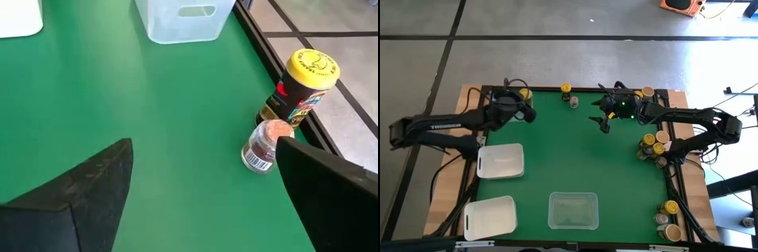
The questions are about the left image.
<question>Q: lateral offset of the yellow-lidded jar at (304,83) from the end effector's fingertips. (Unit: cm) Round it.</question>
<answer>right: 11 centimetres</answer>
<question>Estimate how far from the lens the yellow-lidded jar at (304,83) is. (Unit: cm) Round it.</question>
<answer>25 centimetres</answer>
